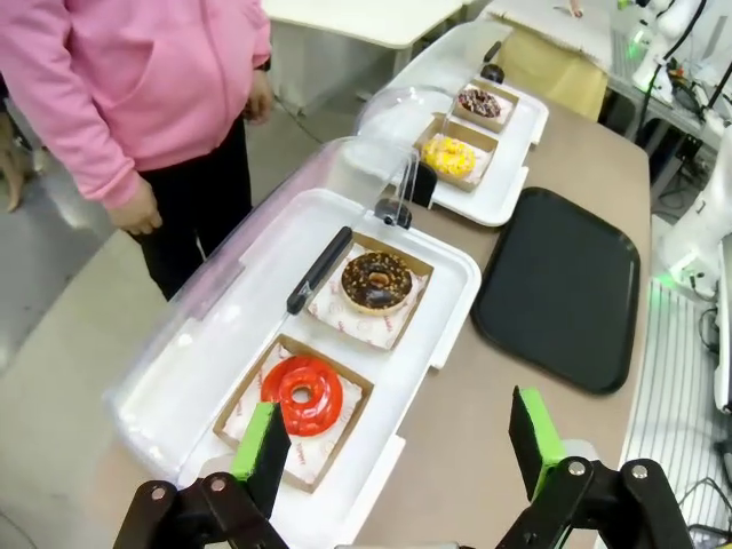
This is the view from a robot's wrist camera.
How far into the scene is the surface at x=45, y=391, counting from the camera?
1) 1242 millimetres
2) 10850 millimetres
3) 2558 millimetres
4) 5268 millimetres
1) 1242 millimetres
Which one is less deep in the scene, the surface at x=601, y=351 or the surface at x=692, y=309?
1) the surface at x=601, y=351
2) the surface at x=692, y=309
1) the surface at x=601, y=351
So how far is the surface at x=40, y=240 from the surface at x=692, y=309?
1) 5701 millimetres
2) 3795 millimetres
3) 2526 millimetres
3) 2526 millimetres
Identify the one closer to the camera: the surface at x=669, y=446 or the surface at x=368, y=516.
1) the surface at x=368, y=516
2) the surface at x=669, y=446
1) the surface at x=368, y=516
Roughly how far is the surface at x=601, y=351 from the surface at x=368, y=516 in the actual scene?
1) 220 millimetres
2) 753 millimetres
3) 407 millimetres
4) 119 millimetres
3) 407 millimetres
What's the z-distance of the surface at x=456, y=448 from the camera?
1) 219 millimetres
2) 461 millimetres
2) 461 millimetres
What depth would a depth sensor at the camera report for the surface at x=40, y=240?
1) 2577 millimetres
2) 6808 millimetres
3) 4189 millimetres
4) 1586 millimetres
4) 1586 millimetres
